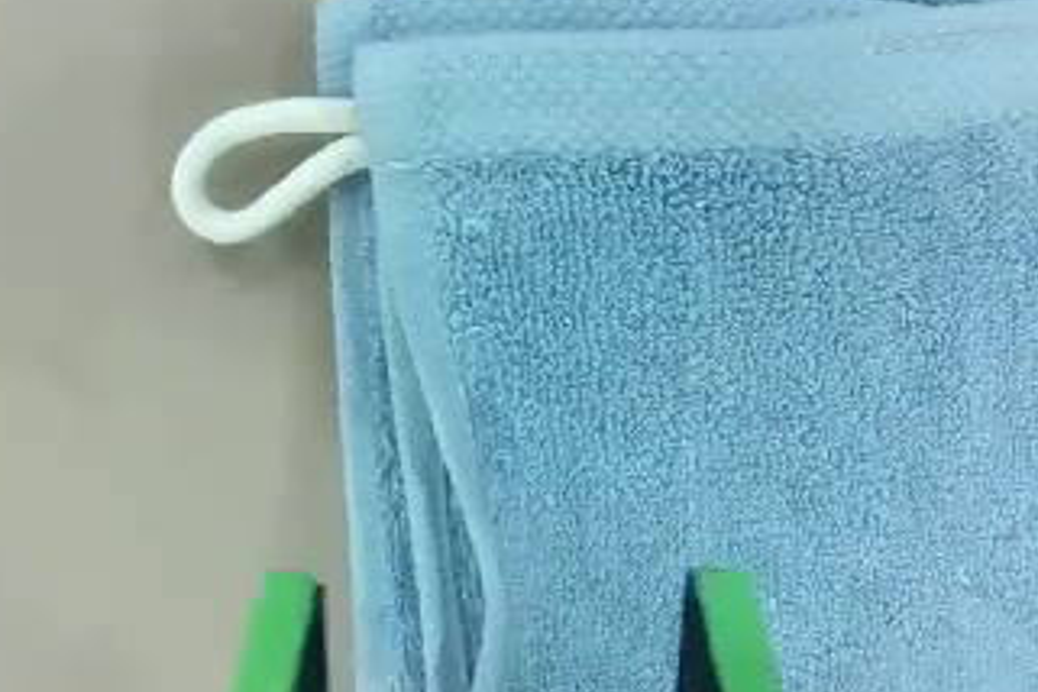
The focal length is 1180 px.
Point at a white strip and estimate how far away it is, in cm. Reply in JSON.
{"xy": [282, 118], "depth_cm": 18.1}
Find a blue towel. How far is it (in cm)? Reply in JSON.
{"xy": [819, 231], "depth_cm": 17.7}
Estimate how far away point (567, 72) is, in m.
0.167
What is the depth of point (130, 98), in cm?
18.8
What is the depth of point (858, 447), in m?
0.188
